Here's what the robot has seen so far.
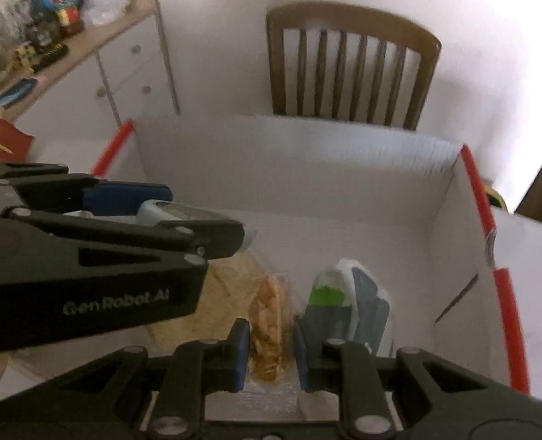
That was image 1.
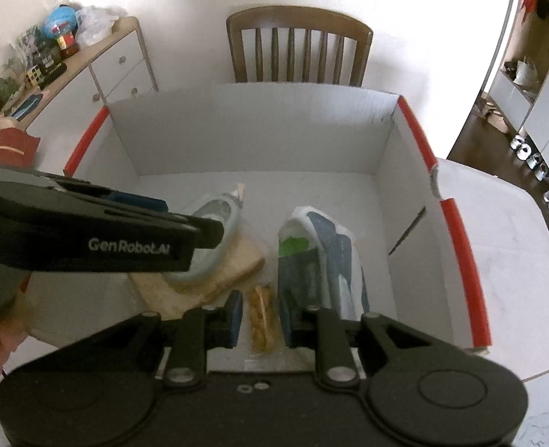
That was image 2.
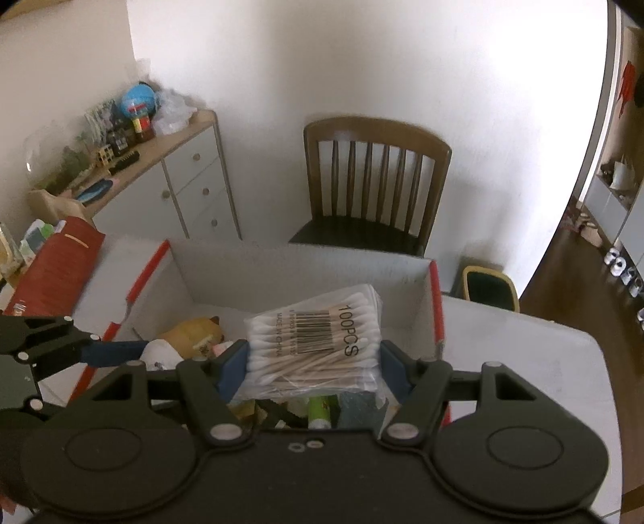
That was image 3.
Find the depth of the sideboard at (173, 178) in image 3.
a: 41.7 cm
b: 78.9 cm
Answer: b: 78.9 cm
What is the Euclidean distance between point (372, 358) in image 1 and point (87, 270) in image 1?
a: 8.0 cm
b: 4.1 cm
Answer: a: 8.0 cm
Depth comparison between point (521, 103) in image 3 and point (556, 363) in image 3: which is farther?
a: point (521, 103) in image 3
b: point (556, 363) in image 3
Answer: a: point (521, 103) in image 3
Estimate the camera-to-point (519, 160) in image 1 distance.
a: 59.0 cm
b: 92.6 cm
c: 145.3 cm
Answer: b: 92.6 cm
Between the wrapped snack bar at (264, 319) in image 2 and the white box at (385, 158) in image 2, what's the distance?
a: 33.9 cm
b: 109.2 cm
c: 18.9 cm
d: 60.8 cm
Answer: c: 18.9 cm
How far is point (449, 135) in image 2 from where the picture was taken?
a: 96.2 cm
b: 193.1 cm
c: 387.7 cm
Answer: a: 96.2 cm
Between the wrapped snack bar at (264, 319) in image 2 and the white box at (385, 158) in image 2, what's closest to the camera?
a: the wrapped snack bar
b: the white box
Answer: a: the wrapped snack bar
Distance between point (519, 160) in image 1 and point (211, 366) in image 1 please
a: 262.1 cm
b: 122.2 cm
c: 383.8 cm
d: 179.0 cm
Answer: b: 122.2 cm
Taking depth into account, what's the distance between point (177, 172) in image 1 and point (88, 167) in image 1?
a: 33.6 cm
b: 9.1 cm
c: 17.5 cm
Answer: c: 17.5 cm
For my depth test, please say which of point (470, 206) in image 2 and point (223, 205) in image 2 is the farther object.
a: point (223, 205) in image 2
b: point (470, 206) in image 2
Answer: b: point (470, 206) in image 2
